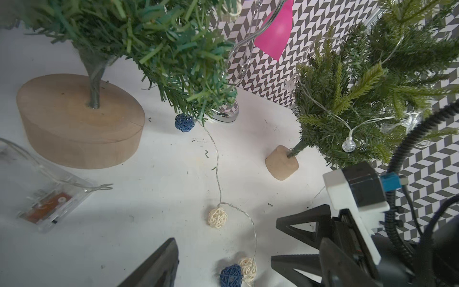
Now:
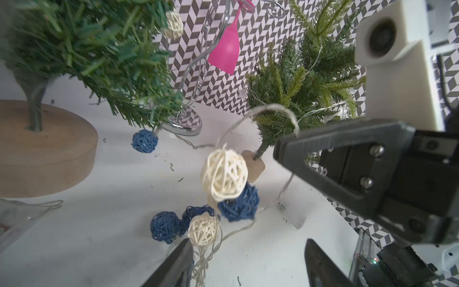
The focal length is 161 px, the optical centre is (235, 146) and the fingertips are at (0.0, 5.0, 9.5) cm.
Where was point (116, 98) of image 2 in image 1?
[166, 85]
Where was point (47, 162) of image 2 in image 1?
[102, 141]
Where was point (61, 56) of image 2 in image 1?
[121, 40]
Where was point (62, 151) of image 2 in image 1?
[115, 131]
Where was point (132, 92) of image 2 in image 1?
[185, 84]
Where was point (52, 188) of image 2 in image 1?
[104, 164]
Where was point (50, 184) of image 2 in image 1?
[102, 160]
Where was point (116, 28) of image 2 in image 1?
[177, 10]
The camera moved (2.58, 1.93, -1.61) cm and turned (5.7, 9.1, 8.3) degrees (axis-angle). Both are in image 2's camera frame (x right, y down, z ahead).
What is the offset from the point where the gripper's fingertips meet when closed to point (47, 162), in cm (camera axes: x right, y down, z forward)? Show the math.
Same point in image 1: (102, 141)
Lens distortion: small, but non-square pixels can throw off triangulation
Depth by eye ≈ 17.8 cm
Right of the camera = (x - centre x) × depth / focal length = (47 - 235) × 17.8 / 161 = -20.8 cm
Down from the camera = (y - centre y) × depth / focal length = (162 - 146) × 17.8 / 161 = 1.8 cm
Offset = (right, down, depth) - fingertips = (-20.8, 1.8, 17.8) - (0.0, 5.0, 9.5) = (-20.8, -3.2, 8.3) cm
Between the fingers? no
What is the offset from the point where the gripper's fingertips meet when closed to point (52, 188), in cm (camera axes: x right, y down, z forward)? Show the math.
Same point in image 1: (104, 164)
Lens distortion: small
With the camera's turn undone = (104, 164) rotated by (-5.7, -9.1, -8.3) degrees = (57, 209)
Parallax in y = 209 - 188 = 21 px
Pixels from centre = 209 - 146 = 63 px
Depth = (focal length × move down - pixels from centre × move ahead) / parallax = (161 × 1.93 - 63 × (-1.61)) / 21 = (310.73 - (-101.43)) / 21 = 412.16 / 21 = 19.6 cm
Right of the camera ≈ -22.4 cm
Down from the camera ≈ 4.8 cm
Offset = (right, down, depth) - fingertips = (-22.4, 4.8, 19.6) - (0.0, 5.0, 9.5) = (-22.4, -0.2, 10.1) cm
Between the fingers? no
